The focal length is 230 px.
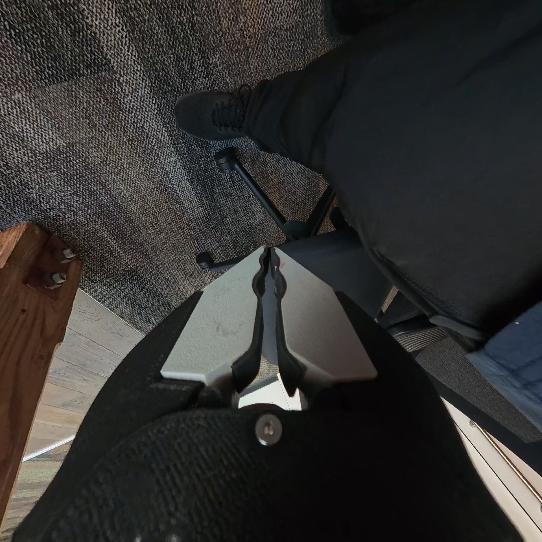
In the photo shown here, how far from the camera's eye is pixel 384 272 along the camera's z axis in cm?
29.3

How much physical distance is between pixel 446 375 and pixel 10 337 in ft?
3.450

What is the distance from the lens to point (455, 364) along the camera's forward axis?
599 millimetres

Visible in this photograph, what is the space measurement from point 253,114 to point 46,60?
41.9 centimetres

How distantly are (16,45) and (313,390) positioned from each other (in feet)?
2.519

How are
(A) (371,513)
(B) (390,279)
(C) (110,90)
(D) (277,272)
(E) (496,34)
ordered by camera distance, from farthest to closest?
1. (C) (110,90)
2. (B) (390,279)
3. (E) (496,34)
4. (D) (277,272)
5. (A) (371,513)

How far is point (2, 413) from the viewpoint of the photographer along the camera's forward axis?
400mm

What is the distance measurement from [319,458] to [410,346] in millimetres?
313

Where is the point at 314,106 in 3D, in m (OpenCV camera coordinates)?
(0.059, -0.226, 0.312)

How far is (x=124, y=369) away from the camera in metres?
0.066

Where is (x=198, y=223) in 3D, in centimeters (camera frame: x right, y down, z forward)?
(-26.2, -17.1, 81.6)

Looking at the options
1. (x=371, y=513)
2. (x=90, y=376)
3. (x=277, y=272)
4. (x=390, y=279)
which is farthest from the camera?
(x=90, y=376)

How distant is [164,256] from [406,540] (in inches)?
36.40

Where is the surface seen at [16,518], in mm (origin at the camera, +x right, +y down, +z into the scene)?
(-2388, 2325, 2136)

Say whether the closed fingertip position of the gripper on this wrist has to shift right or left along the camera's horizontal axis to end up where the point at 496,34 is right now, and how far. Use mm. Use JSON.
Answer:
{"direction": "right", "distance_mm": 178}

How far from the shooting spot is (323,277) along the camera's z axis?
47.4 cm

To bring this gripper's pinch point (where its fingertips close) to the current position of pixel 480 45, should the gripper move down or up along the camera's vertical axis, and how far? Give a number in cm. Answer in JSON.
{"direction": "up", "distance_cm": 17.0}

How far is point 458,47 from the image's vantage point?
19.6 centimetres

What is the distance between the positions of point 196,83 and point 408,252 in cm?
63.7

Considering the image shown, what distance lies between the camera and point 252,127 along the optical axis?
543 mm

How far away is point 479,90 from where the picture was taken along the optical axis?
183 millimetres

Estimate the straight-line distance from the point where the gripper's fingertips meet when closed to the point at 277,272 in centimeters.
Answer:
4.7

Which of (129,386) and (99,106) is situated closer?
(129,386)

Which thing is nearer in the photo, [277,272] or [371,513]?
[371,513]

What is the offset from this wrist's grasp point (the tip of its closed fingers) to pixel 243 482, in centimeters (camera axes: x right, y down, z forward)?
(-0.5, 5.5, -11.0)

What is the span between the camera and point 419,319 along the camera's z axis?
0.928 ft
